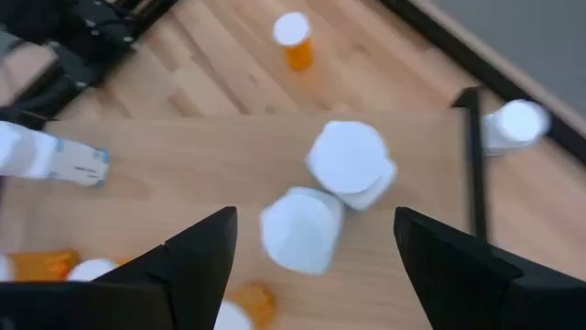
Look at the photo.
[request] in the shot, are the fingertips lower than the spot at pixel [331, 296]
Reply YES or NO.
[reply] NO
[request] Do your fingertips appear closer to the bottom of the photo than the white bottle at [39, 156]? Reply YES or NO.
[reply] YES
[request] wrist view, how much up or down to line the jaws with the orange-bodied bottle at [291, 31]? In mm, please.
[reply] up by 82
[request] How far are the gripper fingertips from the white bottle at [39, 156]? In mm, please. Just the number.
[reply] 239
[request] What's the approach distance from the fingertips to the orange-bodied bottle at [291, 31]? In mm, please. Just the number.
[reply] 300
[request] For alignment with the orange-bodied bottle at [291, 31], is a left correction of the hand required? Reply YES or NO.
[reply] YES
